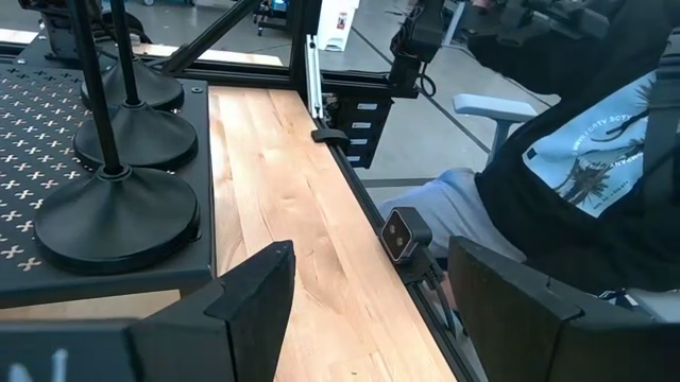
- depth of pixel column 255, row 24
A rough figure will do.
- 3.6 meters.
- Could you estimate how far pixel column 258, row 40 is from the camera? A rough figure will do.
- 3.3 meters.
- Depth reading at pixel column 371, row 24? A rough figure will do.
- 4.7 meters.
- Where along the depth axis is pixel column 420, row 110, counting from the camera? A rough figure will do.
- 3.1 meters.
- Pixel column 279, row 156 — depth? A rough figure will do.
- 0.5 meters.
